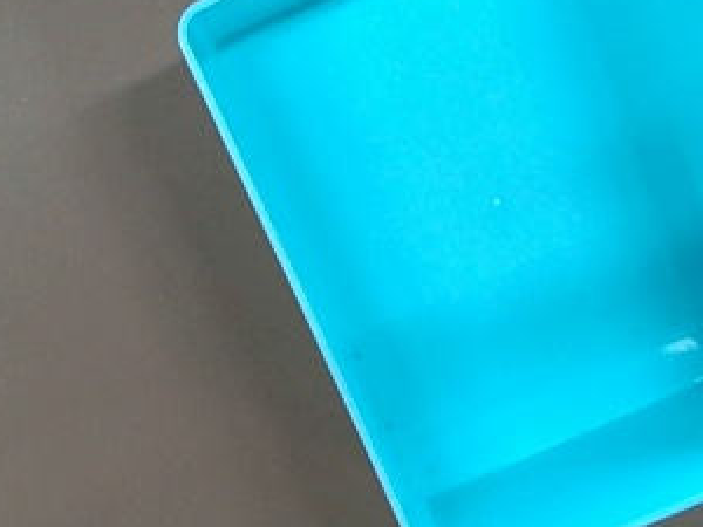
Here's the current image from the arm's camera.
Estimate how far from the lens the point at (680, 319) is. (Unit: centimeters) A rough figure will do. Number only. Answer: 54
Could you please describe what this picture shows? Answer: The picture shows part of an empty, bright blue tray or bin with a rounded corner, resting on a plain grey-brown surface.
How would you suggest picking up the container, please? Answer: Please grip it firmly by its rim or side wall and keep it level as you lift.
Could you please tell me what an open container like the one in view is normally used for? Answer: It is normally used for holding, sorting or carrying small items.
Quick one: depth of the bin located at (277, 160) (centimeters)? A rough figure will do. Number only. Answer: 51
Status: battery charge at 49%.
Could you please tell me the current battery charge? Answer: The battery charge is currently 49%.
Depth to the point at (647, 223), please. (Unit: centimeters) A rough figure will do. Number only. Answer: 53
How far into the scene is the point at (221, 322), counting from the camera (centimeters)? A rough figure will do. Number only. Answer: 52
